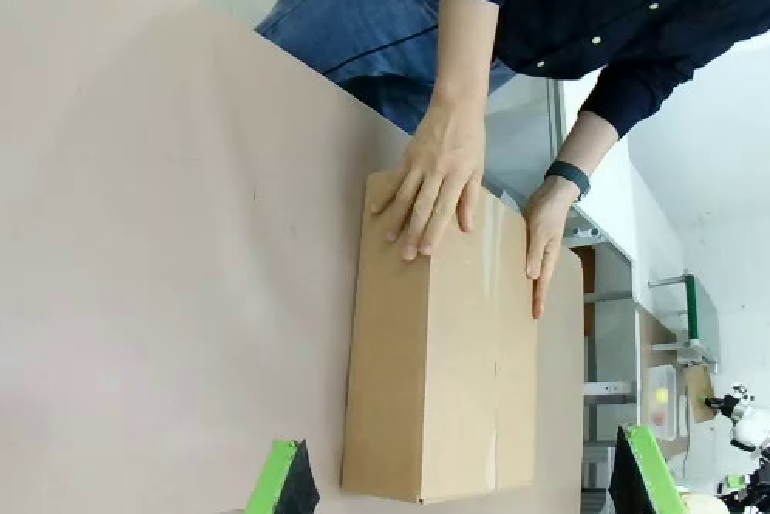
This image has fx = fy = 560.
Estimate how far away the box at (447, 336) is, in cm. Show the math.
Real size ≈ 28.4 cm
Opposite edges: (436, 500), (456, 224)
Size in pixels = √((456 - 436)² + (500 - 224)²) = 277 px
Distance from the camera = focal length · real size / size in pixels = 560 · 28.4 / 277 = 57.4 cm
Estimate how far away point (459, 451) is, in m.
0.556
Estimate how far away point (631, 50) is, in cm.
71.8
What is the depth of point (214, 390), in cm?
44.7
